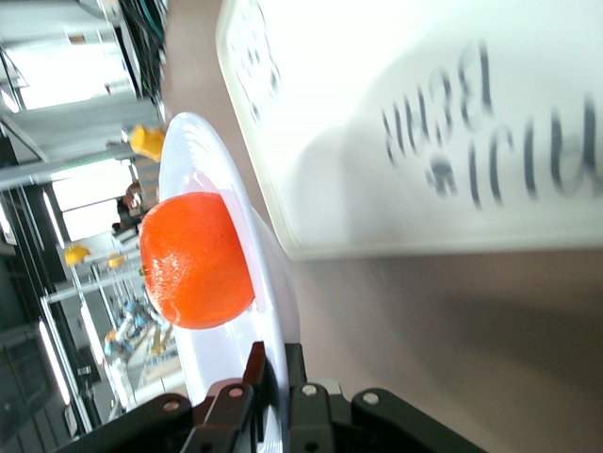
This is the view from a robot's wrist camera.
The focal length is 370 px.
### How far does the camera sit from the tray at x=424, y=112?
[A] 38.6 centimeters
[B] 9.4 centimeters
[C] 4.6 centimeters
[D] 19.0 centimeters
D

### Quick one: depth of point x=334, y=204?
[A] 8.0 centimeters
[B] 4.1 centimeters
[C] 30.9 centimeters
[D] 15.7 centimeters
C

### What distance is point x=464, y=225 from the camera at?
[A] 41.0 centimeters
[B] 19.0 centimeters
B

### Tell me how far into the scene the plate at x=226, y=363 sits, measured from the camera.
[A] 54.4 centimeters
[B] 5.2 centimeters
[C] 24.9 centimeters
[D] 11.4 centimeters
C

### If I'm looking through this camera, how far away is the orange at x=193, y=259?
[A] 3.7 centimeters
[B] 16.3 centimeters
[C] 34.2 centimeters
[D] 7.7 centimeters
B

